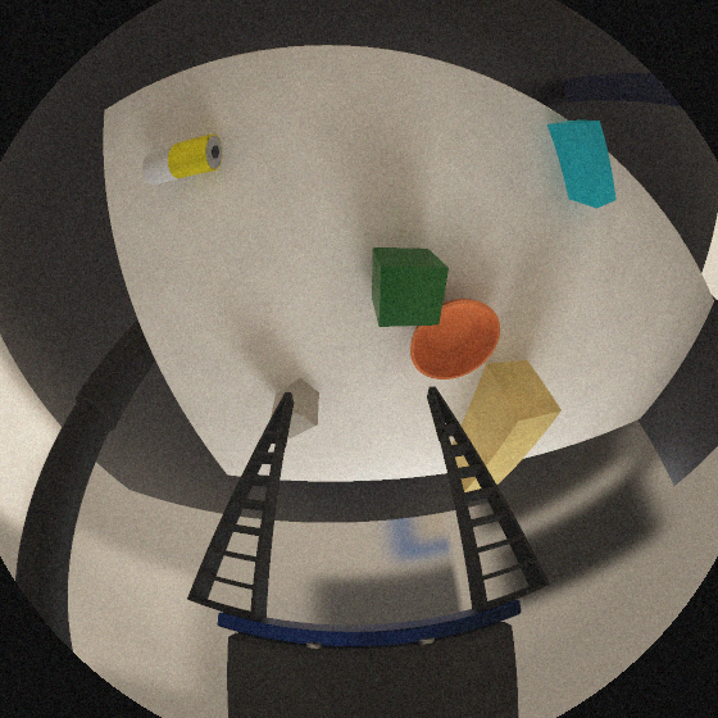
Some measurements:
<question>In the left-right direction, how far is the block at 301,407 from the fingers? Use millimetres. No need to be exact. Number only. Use signs: + is right.</question>
<answer>-50</answer>
<question>Please say distance from gripper finger tip until the cube at 408,286. Use millimetres. No need to be exact. Number only.</question>
<answer>70</answer>
<question>I need the distance between the fingertips and the battery. Use millimetres. No need to be exact. Number only.</question>
<answer>179</answer>
<question>How far ahead of your fingertips is the block at 572,173, counting only the way the gripper faces? Use millimetres. No need to be exact. Number only.</question>
<answer>78</answer>
<question>Does the end effector need a leftward or rightward shift to align with the block at 507,418?</question>
<answer>right</answer>
<question>how far in front of the tool tip is the block at 507,418, along the approach
Use millimetres. No need to be exact. Number only.</question>
<answer>29</answer>
